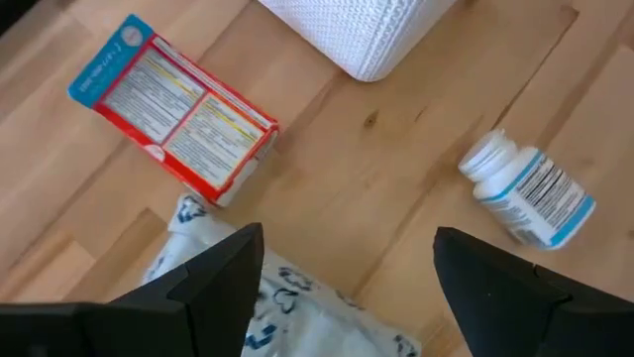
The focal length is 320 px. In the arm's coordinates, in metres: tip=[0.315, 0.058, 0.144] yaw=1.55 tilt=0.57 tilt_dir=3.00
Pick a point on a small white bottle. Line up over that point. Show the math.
Small white bottle: at (527, 191)
Spot straight below the gripper: (318, 247)
Error right in the picture ~ 0.140 m
Error up in the picture ~ 0.037 m
Picture right, in the arm's axes = (cos(yaw), sin(yaw)) = (cos(1.55), sin(1.55)) = (0.021, 1.000)
Picture up, in the arm's axes = (-sin(yaw), cos(yaw)) = (-1.000, 0.021)
Move = error right * picture right + error up * picture up = 0.140 * (0.021, 1.000) + 0.037 * (-1.000, 0.021) = (-0.034, 0.141) m
Goal = tip + move = (0.315, 0.058) + (-0.034, 0.141) = (0.281, 0.199) m
Length of the move = sqrt((-0.034)**2 + 0.141**2) = 0.145 m
Lined up before moving (within 0.02 m)? 0.145 >= 0.02, so no
